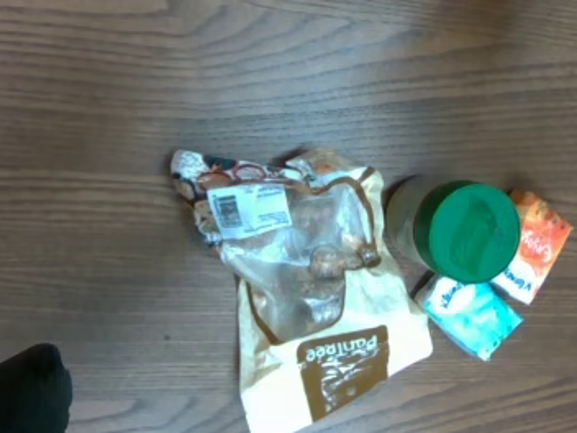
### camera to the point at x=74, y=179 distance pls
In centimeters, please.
37

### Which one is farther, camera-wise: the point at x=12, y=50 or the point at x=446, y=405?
point at x=446, y=405

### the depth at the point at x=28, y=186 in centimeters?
37

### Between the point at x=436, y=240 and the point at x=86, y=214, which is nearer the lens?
point at x=436, y=240

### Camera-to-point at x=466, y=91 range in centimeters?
41

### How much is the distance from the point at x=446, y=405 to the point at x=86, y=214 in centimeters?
32

